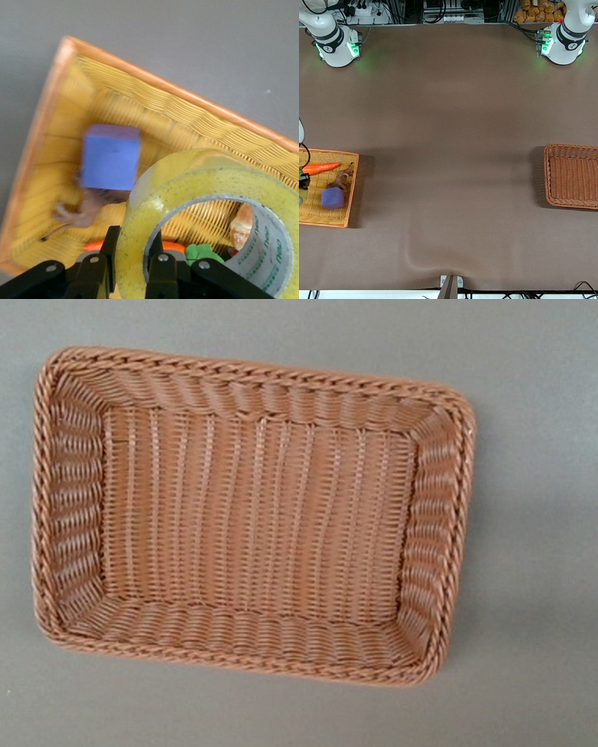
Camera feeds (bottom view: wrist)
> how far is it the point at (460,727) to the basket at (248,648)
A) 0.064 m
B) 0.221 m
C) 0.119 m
B
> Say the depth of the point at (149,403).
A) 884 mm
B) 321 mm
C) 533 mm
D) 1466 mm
C
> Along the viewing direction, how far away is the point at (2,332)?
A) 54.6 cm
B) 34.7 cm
A
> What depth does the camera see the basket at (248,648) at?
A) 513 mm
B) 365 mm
A
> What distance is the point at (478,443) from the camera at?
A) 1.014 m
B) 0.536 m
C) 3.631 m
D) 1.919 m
B
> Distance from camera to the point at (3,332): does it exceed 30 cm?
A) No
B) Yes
B
